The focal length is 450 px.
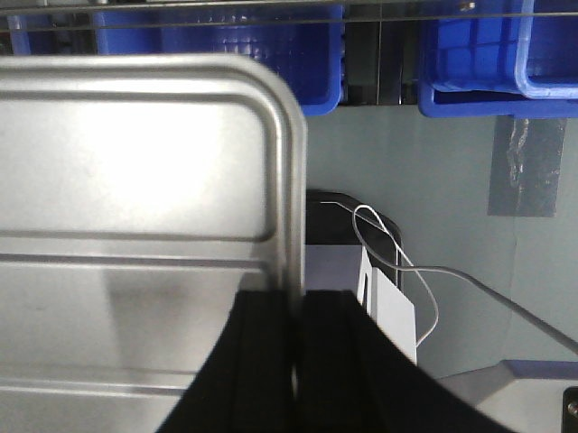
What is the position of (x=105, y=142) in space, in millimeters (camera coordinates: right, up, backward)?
(-47, 15, -114)

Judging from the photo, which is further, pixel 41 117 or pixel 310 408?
pixel 41 117

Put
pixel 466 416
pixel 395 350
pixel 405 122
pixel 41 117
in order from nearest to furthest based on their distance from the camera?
pixel 466 416, pixel 395 350, pixel 41 117, pixel 405 122

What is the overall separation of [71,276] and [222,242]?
0.046m

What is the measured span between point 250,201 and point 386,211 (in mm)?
950

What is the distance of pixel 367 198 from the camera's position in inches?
40.59

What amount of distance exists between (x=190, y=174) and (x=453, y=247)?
1.003 meters

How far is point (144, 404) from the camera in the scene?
14.3 cm

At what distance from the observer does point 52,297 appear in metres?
0.131

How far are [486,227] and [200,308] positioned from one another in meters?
0.996

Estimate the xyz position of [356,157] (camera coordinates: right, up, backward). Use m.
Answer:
(0.157, 0.103, -1.029)

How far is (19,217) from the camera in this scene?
12.4 cm

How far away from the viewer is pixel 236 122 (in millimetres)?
109

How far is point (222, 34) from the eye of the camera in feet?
2.507

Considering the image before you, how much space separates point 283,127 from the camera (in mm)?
108

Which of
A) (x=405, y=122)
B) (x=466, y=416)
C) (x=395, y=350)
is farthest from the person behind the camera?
(x=405, y=122)

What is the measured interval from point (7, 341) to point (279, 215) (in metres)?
0.096

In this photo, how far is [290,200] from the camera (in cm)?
11.2

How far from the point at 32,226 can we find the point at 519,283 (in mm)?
1105

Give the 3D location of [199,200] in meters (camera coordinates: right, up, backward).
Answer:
(-0.023, 0.000, -0.116)

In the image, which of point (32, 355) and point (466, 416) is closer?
point (466, 416)

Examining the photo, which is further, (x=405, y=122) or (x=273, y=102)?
(x=405, y=122)

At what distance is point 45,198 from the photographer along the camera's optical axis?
0.398 feet
